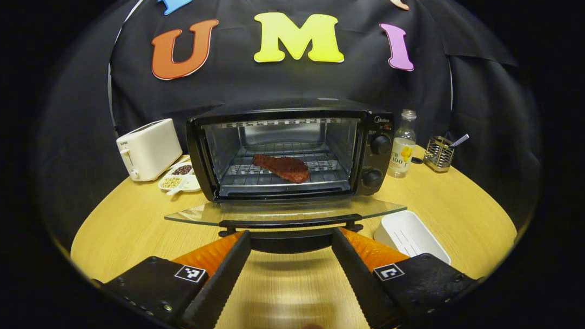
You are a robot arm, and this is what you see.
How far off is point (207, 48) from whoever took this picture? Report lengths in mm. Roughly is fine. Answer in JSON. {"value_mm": 425}
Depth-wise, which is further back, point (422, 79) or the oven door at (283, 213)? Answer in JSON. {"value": "point (422, 79)"}
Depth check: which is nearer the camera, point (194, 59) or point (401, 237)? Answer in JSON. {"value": "point (401, 237)"}
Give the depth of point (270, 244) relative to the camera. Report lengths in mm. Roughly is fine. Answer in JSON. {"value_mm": 134}
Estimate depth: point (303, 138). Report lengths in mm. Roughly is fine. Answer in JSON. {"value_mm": 494}
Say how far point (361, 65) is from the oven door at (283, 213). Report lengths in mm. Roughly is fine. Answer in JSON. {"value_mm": 635}
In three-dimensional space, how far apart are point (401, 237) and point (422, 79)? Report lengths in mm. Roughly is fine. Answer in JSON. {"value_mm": 804}
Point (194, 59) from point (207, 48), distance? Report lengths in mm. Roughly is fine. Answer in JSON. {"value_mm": 66}
